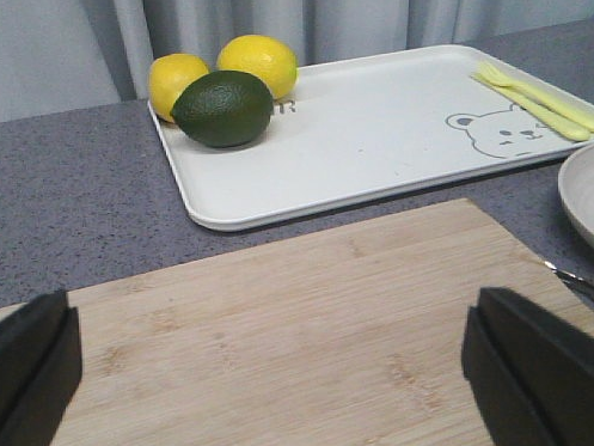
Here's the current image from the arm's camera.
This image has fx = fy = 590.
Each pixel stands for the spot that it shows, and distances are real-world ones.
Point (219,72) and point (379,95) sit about 0.189 m from each other.
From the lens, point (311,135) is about 0.518 m away.
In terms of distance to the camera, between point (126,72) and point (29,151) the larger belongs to point (126,72).
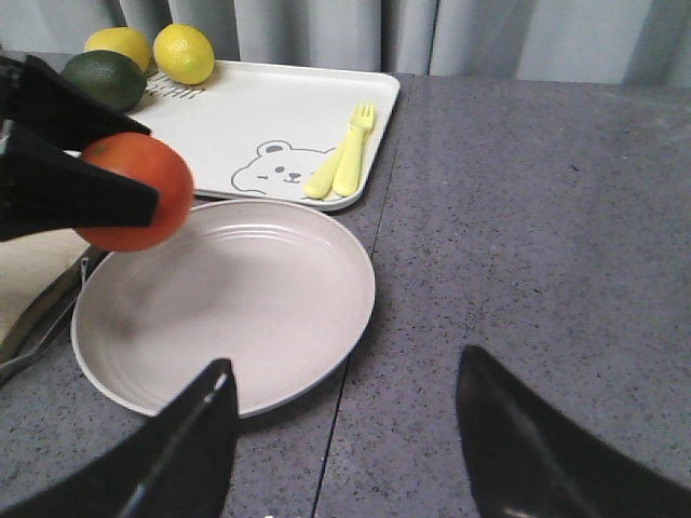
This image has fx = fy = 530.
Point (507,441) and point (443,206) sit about 0.382 m from each other.
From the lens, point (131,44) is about 0.634 m away.
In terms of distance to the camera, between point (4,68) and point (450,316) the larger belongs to point (450,316).
